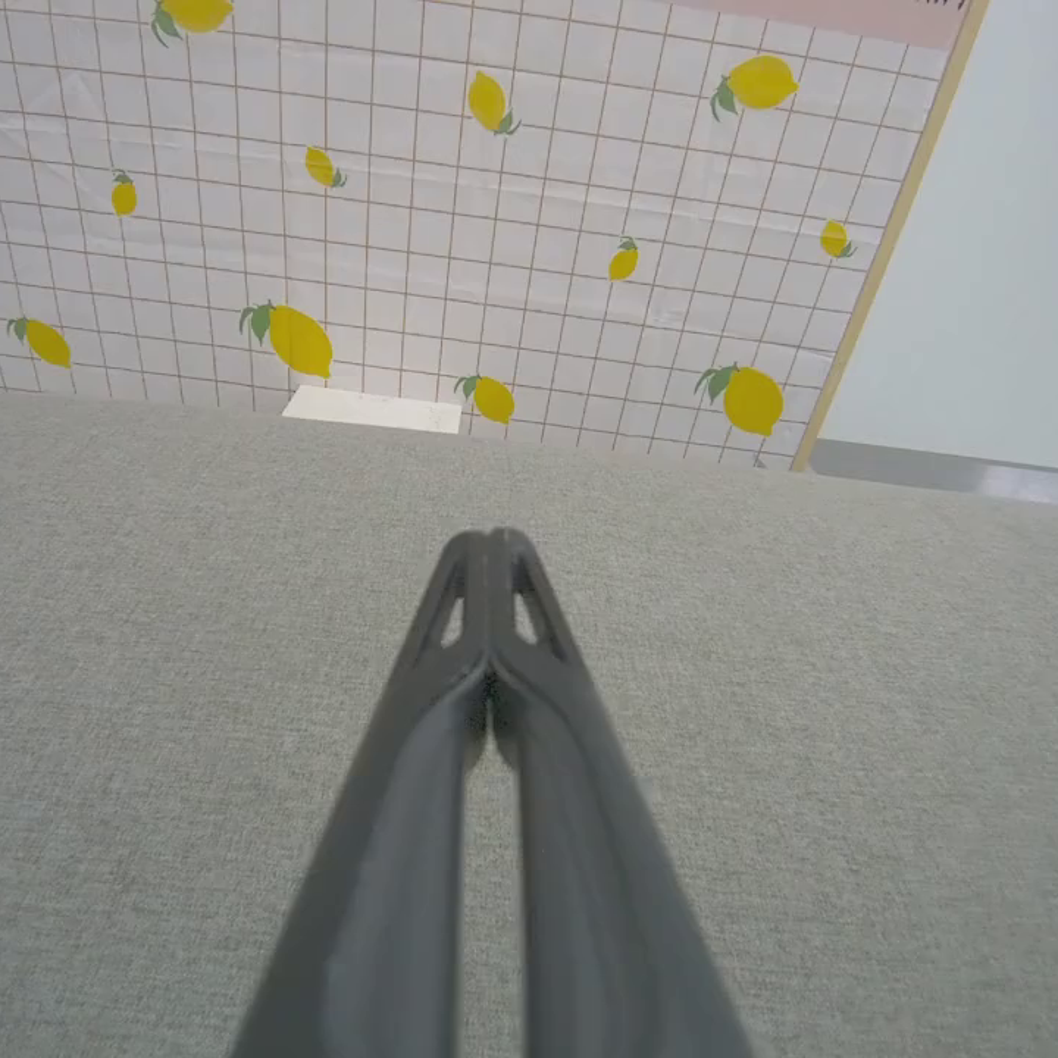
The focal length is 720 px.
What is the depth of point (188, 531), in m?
0.328
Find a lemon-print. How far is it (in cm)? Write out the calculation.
Pixel: (761, 83)
Endpoints: (712, 98), (790, 72)
Span in pixels = sqrt((790 - 712)^2 + (98 - 72)^2) = 82 px
Real span ≈ 8.3 cm
Depth = focal length * real span / span in pixels = 720 * 8.3 / 82 = 72.9 cm
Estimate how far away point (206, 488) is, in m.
0.360
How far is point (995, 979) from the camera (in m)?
0.192
